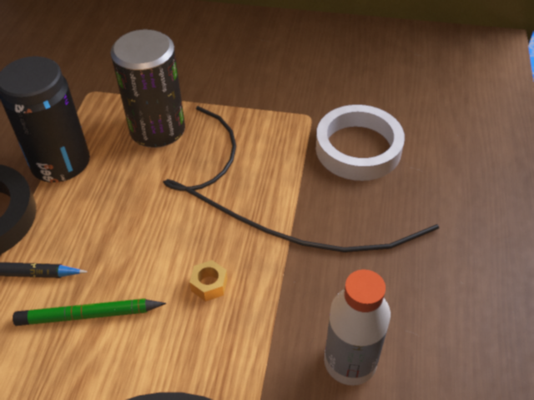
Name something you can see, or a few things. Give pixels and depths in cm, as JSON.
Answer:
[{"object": "bottle", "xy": [357, 328], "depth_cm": 49.7}]

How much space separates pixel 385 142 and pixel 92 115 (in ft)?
1.166

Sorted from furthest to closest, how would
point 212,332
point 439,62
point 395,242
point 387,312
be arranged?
point 439,62 > point 395,242 > point 212,332 > point 387,312

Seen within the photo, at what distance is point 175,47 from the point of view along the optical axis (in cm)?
87.7

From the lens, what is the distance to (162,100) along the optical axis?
698mm

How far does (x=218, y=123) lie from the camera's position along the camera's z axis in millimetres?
778

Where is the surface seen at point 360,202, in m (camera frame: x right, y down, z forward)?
(0.101, 0.002, 0.700)

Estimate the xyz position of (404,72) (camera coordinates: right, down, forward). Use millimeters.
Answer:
(178, -165, 839)

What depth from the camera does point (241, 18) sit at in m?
0.919

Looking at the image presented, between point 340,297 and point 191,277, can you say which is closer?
point 340,297

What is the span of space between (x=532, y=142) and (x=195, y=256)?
41.5 cm

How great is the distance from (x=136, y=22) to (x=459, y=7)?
44.9 centimetres

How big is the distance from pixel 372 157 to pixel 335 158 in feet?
0.135

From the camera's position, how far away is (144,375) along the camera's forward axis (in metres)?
0.572

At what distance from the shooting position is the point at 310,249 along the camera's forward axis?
660 mm

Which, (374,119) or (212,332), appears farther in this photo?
(374,119)

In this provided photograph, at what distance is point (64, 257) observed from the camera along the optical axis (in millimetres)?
654

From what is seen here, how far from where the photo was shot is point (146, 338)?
595 mm
